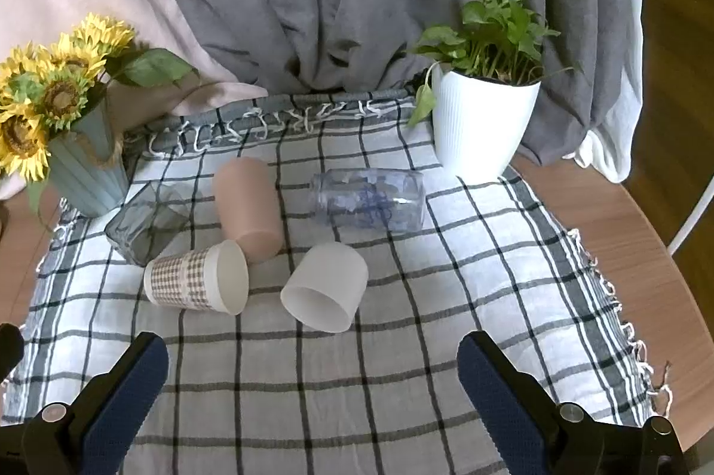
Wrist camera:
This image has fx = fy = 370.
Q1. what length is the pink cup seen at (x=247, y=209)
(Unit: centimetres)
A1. 12.3 centimetres

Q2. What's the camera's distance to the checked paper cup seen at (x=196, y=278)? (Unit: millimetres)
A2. 322 millimetres

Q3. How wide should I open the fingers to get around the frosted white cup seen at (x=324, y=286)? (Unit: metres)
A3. 0.064 metres

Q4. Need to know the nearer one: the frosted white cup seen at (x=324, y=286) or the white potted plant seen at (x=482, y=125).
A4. The frosted white cup

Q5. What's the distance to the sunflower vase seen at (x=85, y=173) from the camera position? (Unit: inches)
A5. 16.6 inches

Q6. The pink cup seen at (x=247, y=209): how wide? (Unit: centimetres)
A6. 6.7 centimetres

